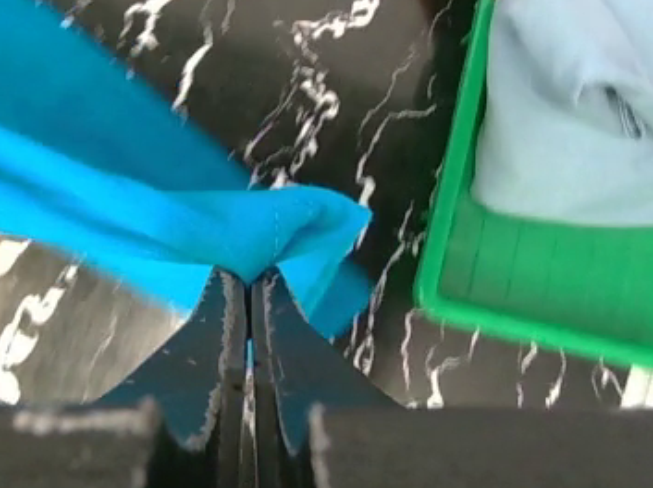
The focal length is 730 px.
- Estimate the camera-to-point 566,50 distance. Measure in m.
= 0.366
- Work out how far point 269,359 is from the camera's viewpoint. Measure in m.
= 0.095
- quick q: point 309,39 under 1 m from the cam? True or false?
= True
